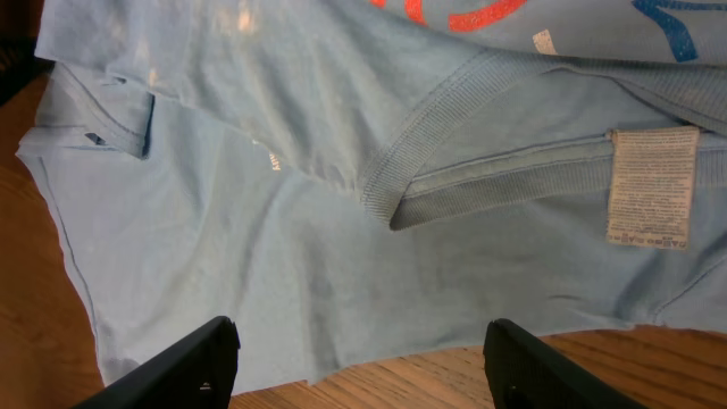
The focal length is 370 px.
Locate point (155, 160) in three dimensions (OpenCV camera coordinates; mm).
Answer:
(-150, -31, 269)

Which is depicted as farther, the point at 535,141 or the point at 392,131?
the point at 392,131

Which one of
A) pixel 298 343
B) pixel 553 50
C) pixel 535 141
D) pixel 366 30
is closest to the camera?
pixel 553 50

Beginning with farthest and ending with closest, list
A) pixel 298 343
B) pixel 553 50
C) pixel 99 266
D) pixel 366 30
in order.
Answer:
pixel 99 266 → pixel 298 343 → pixel 366 30 → pixel 553 50

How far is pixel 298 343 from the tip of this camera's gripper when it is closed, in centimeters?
16.8

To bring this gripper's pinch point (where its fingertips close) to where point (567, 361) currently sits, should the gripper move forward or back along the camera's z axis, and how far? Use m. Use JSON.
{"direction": "back", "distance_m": 0.026}

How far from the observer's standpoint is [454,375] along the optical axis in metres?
0.206

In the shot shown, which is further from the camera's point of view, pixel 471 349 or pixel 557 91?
pixel 471 349

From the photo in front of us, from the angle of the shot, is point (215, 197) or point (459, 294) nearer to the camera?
point (459, 294)

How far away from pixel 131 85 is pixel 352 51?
0.578ft

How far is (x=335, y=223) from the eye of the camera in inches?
8.60

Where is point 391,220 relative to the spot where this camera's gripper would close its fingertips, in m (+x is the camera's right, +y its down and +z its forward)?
(0.017, -0.025, 0.109)

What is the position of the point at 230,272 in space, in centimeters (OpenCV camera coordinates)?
(-9.1, 4.9, 25.9)

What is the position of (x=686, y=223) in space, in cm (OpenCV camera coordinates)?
(13.6, 0.8, 15.2)

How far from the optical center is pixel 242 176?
0.240m

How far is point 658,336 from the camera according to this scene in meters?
0.164

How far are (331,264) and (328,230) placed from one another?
2.1cm

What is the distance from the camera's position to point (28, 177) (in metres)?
0.336

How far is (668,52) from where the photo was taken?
5.10 inches

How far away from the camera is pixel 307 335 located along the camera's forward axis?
0.794 ft

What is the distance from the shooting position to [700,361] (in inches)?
6.27

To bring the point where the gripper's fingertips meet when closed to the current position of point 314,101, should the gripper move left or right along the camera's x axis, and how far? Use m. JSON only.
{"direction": "left", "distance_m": 0.026}

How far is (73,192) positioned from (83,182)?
19mm

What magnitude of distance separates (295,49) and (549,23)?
0.130 meters

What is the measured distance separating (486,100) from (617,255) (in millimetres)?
92

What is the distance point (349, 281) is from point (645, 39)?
0.177 metres

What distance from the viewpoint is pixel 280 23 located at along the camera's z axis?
210 millimetres
